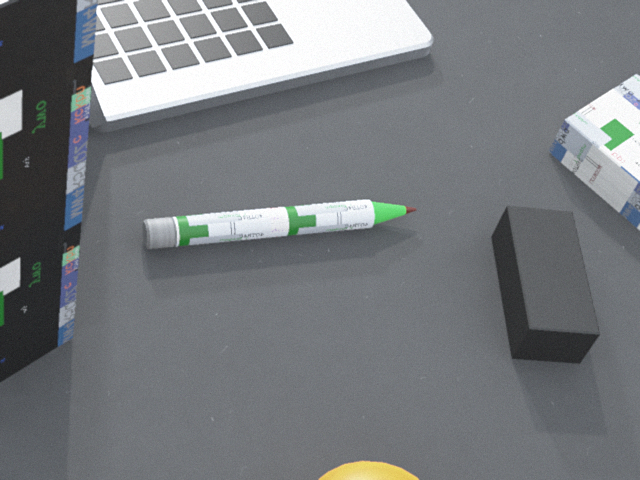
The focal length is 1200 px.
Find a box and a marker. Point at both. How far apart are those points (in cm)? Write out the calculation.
Box: at (544, 285), depth ≈ 57.0 cm
Marker: at (266, 223), depth ≈ 57.8 cm
Offset across the image ≈ 13.6 cm
Depth offset = 57.8 - 57.0 = 0.8 cm
Distance = sqrt(offset across the image^2 + depth offset^2) = sqrt(13.6^2 + 0.8^2) = 13.6 cm
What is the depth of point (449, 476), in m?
0.527
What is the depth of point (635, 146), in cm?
64.3
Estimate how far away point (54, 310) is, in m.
0.502
